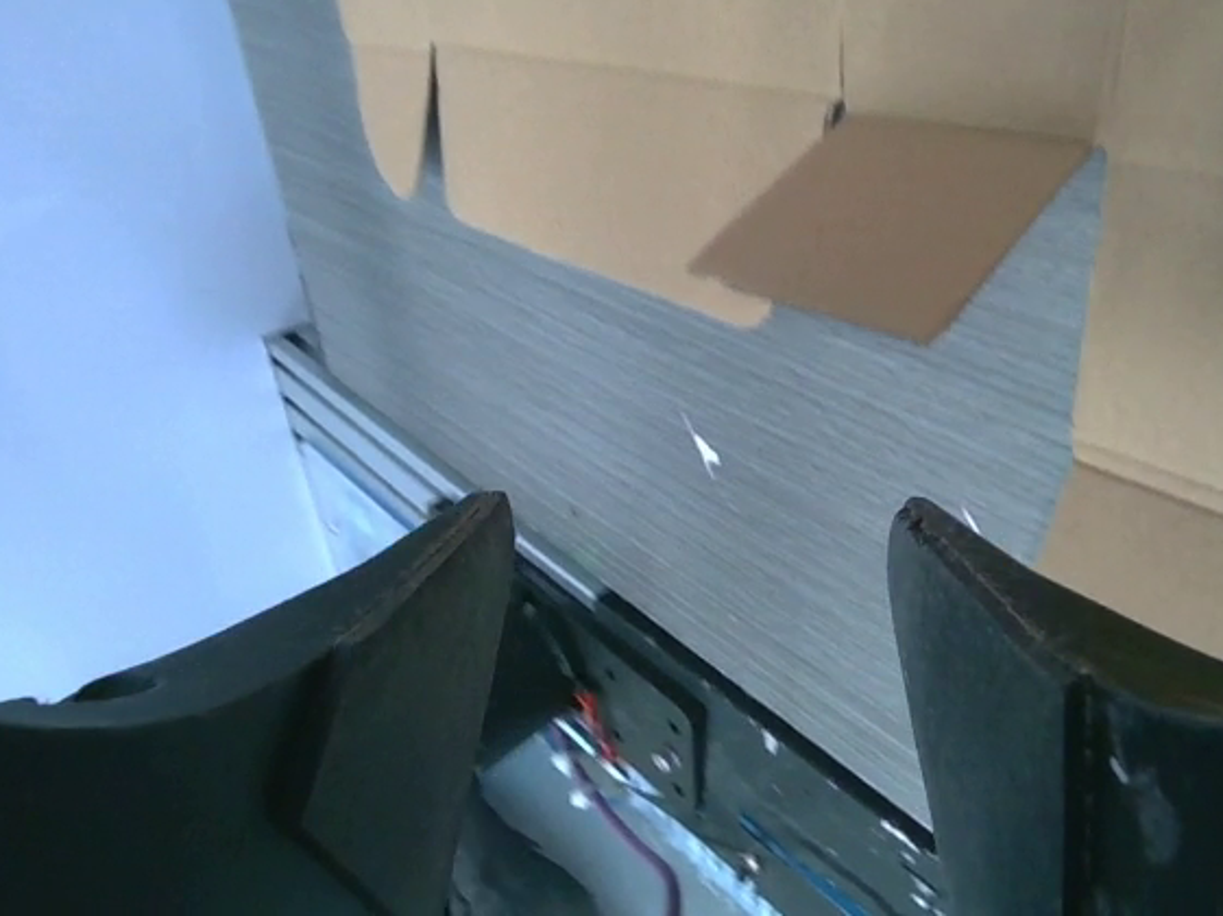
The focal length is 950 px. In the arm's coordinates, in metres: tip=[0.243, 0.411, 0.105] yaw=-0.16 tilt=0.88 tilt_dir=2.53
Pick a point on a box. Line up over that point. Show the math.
Box: pixel (779, 75)
Spot straight below the gripper: (1011, 340)
Offset right in the picture ≈ -0.068 m
Offset up in the picture ≈ 0.046 m
Picture right, in the arm's axes = (cos(yaw), sin(yaw)) = (cos(-0.16), sin(-0.16)) = (0.987, -0.159)
Picture up, in the arm's axes = (-sin(yaw), cos(yaw)) = (0.159, 0.987)
Move = offset right × picture right + offset up × picture up = -0.068 × (0.987, -0.159) + 0.046 × (0.159, 0.987) = (-0.060, 0.056) m
Target = tip + move = (0.243, 0.411) + (-0.060, 0.056) = (0.183, 0.467) m
Length of the move = √((-0.060)² + 0.056²) = 0.082 m
Lined up before the move (within 0.02 m)? 0.082 ≥ 0.02, so no
